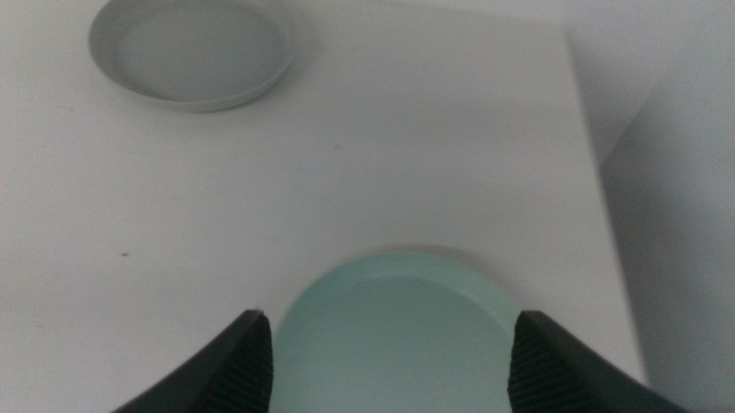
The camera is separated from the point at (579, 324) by 0.37m.
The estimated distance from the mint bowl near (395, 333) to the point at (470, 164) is 0.17m.
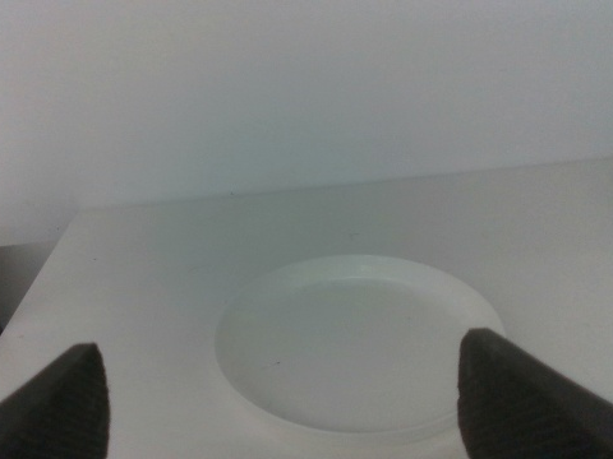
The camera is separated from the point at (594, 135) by 0.64m.
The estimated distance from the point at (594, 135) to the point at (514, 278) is 0.27m.
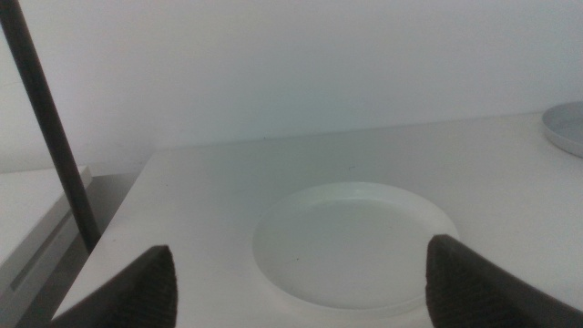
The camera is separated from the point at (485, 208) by 0.43m.
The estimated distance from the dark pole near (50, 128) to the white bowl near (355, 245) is 0.32m.
